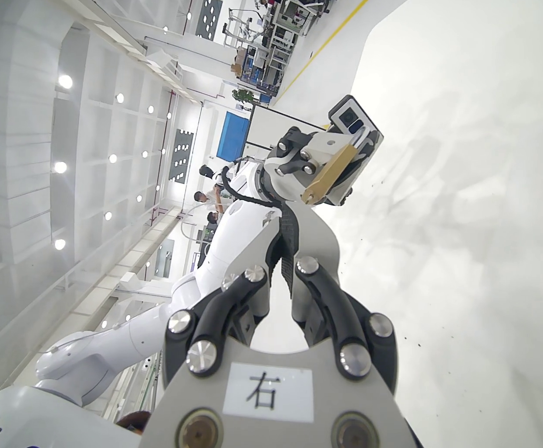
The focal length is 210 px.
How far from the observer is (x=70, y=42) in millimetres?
2985

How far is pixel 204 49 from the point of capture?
486.5 centimetres

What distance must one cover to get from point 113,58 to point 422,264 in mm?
6012

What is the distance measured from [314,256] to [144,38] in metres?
6.261

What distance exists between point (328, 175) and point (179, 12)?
7.351 metres

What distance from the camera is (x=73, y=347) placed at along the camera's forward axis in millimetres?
449

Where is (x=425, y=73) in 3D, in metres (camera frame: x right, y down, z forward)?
(0.225, -0.217, 0.279)

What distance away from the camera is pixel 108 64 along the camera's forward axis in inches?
150.95

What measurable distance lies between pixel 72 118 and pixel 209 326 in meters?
5.190

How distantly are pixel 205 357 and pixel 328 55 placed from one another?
3.735 meters

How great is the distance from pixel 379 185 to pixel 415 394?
0.287m

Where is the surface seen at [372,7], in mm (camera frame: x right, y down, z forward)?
(1025, -2195, 1893)

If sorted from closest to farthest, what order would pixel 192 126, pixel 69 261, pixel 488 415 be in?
1. pixel 488 415
2. pixel 69 261
3. pixel 192 126

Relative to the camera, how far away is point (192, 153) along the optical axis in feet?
20.904

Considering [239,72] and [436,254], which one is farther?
[239,72]

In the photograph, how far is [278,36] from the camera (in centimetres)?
457.0

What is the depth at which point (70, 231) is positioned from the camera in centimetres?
416.9

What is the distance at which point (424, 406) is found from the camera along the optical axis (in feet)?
0.731

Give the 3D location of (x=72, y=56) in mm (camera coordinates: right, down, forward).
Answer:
(-3320, -2774, 3084)

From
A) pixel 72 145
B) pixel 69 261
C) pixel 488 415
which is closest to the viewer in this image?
pixel 488 415

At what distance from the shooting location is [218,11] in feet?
16.167

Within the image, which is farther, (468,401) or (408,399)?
(408,399)

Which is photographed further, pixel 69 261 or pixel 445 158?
pixel 69 261
